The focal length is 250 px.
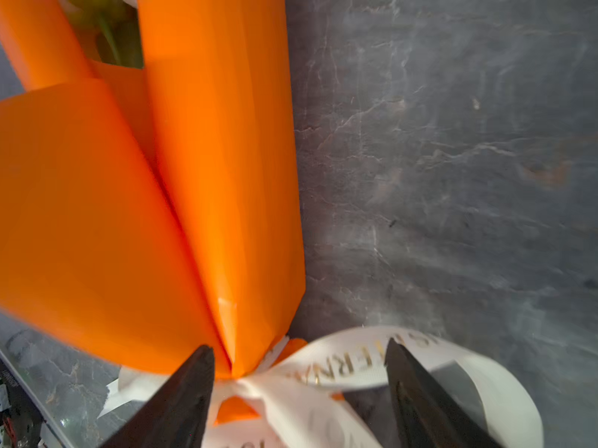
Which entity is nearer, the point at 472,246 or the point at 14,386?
the point at 472,246

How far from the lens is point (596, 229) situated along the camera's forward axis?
0.383ft

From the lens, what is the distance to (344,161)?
0.166 m

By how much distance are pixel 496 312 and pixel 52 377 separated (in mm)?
500

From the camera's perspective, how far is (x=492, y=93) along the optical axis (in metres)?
0.131

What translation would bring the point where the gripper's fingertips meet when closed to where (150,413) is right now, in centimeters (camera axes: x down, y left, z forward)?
(-0.3, 3.7, -3.1)

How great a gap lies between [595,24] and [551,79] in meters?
0.026

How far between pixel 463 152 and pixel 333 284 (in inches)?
4.17

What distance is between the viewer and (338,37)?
0.166m

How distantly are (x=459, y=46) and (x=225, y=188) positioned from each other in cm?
14.8

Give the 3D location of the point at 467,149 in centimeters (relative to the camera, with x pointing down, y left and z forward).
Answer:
(-3.9, -9.3, 13.7)

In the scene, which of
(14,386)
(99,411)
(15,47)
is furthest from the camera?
(14,386)

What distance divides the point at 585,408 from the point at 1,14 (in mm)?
323

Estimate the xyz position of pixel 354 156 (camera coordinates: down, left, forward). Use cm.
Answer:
(-4.2, -3.6, 16.3)

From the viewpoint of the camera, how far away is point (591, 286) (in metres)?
0.118

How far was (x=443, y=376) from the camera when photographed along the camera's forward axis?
0.477ft

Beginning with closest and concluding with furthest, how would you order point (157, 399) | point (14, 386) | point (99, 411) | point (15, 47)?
point (157, 399)
point (15, 47)
point (99, 411)
point (14, 386)

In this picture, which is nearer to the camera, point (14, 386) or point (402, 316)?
point (402, 316)

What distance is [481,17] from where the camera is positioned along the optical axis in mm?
132

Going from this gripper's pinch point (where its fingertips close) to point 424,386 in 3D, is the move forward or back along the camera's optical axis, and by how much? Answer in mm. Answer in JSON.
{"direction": "back", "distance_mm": 25}

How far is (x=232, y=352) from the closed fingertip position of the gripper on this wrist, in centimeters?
5.4

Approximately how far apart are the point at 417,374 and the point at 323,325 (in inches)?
4.12

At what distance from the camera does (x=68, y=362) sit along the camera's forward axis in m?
0.323

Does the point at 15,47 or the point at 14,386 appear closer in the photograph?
the point at 15,47

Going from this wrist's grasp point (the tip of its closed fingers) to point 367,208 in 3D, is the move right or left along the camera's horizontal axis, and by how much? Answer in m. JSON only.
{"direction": "right", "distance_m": 0.045}

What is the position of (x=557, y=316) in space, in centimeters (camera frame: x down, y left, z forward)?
(4.2, -12.6, 12.4)

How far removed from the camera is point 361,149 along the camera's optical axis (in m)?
0.161
